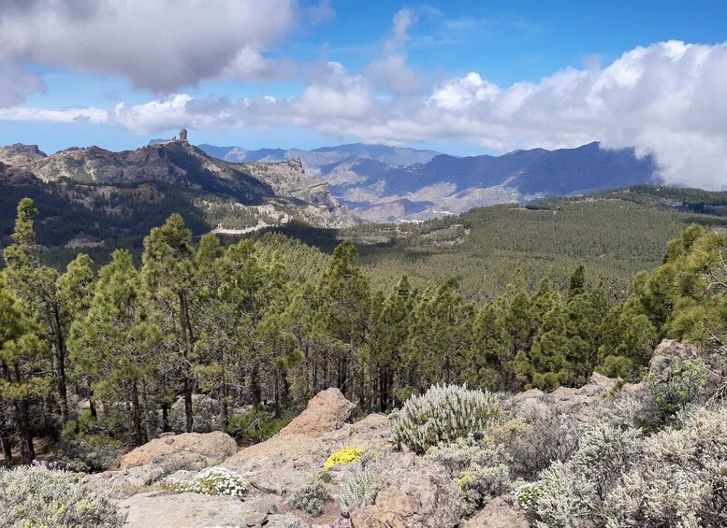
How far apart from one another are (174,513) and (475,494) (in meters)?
6.41

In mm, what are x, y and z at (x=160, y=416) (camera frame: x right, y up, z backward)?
(-13604, -10219, -29047)

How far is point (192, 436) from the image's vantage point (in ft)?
64.5

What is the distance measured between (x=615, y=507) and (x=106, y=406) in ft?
85.3

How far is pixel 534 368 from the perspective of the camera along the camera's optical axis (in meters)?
29.7

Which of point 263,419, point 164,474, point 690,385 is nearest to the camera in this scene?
point 690,385

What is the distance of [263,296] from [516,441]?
19679mm

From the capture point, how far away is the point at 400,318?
33.3 metres

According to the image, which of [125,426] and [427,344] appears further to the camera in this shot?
[427,344]

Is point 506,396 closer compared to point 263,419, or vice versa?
point 506,396

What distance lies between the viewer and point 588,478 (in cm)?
616

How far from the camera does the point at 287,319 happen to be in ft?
91.2

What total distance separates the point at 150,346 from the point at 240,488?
487 inches

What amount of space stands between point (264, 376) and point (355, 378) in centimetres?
1090

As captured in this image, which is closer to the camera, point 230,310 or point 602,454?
point 602,454

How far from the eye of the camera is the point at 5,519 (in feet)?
21.0

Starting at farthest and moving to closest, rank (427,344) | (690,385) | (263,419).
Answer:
(427,344)
(263,419)
(690,385)

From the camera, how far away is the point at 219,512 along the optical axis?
921 centimetres

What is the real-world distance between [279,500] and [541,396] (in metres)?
13.4

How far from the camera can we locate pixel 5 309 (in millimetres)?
18656

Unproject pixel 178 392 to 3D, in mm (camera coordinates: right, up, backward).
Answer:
(-12874, -8973, -30125)

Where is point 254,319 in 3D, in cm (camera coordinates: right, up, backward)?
(-647, -326, -2561)

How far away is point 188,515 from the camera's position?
910cm
